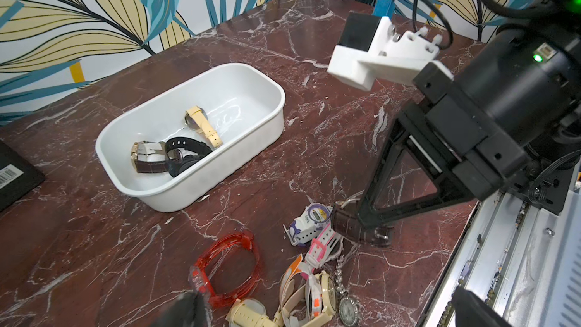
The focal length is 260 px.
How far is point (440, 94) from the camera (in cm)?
13.5
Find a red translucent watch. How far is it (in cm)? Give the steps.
Position in the image: (243, 240)
Edge pixels: (211, 247), (251, 292)
Size in pixels = √((251 − 211)² + (292 − 247)²) = 60 px
Physical size ≈ 6.7 cm
Distance = focal length × physical size ÷ size in pixels = 260 × 6.7 ÷ 60 = 29.0 cm
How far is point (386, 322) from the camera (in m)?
0.27
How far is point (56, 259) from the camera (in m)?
0.32
